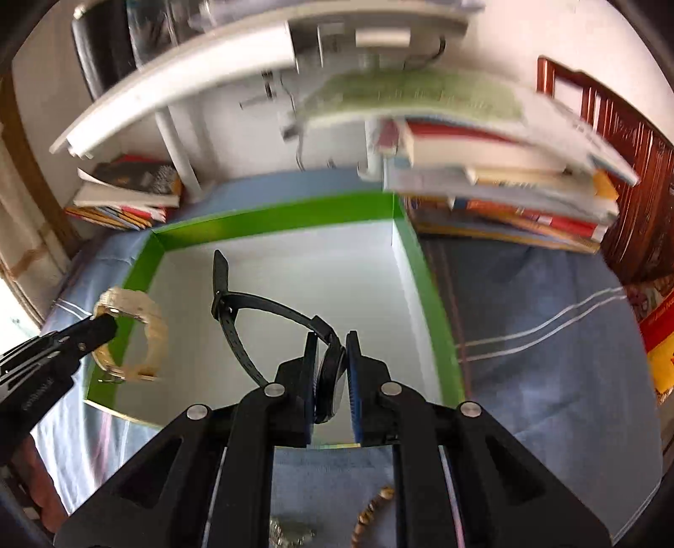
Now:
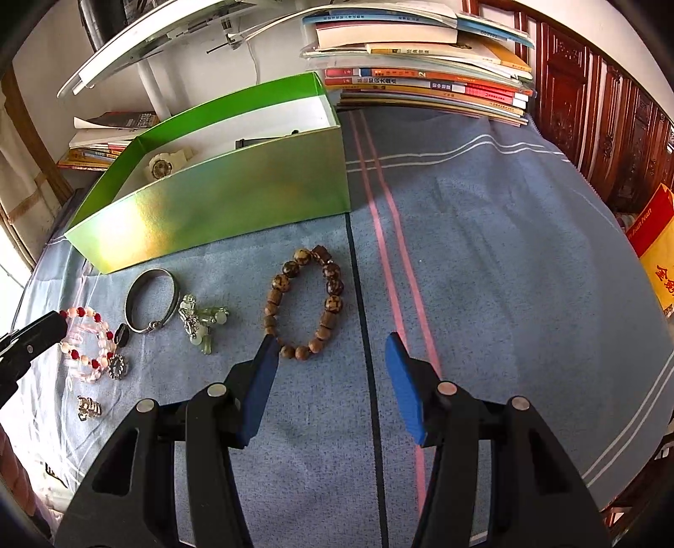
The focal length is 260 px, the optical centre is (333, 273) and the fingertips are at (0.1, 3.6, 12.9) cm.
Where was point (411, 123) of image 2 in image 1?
[497, 278]
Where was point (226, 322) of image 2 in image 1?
[311, 537]
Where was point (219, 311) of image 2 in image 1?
[304, 533]
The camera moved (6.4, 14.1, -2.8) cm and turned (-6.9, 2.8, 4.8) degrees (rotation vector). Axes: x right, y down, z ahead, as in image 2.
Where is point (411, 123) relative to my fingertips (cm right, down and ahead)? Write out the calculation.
Match in image 1: (497, 278)
Lens distortion: too large to triangulate
Depth ≈ 26.1 cm
Right of the camera ≈ 9.3 cm
Down from the camera ≈ -17.8 cm
From the fingertips = (right, down, depth) − fingertips = (9.3, -17.8, 26.1) − (0.1, 3.6, 12.9) = (9.2, -21.4, 13.2) cm
Between the fingers? no
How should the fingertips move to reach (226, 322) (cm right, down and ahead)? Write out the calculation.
Match in image 1: (311, 537)
Lens distortion: too large to triangulate
Depth ≈ 16.0 cm
Right of the camera ≈ -7.1 cm
Down from the camera ≈ 3.2 cm
From the fingertips = (right, down, depth) − fingertips = (-7.1, 3.2, 16.0) − (0.1, 3.6, 12.9) = (-7.2, -0.4, 3.1) cm
Between the fingers? no
